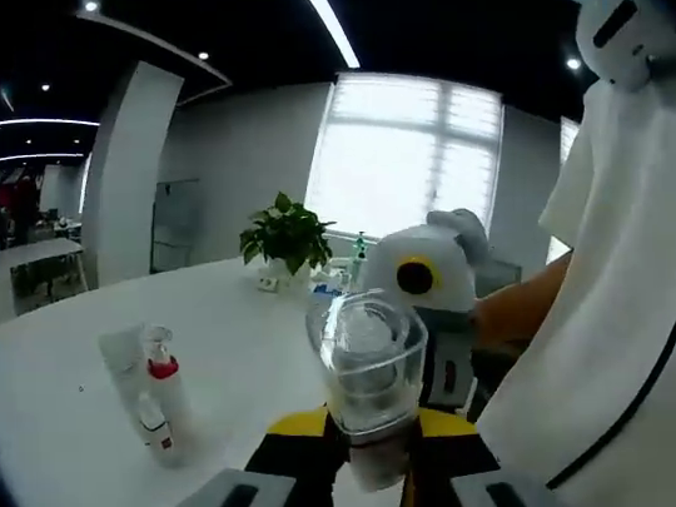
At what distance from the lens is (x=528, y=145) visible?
1975mm

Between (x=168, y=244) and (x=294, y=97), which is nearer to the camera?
(x=294, y=97)

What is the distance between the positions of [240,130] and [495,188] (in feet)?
9.147

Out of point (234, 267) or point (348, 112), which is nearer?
point (234, 267)

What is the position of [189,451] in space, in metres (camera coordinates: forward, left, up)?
(0.241, 0.215, -0.253)

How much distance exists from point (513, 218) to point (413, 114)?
4.572ft

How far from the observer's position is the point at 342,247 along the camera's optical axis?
8.081ft

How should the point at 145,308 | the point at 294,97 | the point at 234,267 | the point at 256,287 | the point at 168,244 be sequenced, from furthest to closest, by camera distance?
1. the point at 168,244
2. the point at 294,97
3. the point at 234,267
4. the point at 256,287
5. the point at 145,308

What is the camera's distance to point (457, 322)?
6.56 inches

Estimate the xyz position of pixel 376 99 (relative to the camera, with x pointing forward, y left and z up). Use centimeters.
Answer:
(237.7, -33.9, 160.0)

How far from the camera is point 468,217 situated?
0.176 meters

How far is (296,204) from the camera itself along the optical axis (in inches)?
46.18

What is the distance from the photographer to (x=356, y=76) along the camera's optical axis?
7.916 ft

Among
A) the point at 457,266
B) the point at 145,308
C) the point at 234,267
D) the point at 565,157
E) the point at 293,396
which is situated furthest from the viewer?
the point at 565,157

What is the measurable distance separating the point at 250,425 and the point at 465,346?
342 millimetres

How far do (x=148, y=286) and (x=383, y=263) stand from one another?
41.00 inches

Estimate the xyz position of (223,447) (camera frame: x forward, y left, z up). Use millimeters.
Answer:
(267, 169, -256)

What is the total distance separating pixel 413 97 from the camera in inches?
89.56

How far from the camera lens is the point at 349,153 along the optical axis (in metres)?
2.486

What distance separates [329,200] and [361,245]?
133.1cm

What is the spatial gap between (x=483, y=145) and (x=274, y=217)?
2.112m

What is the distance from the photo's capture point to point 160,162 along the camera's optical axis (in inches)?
121.69

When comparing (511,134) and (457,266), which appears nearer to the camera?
(457,266)
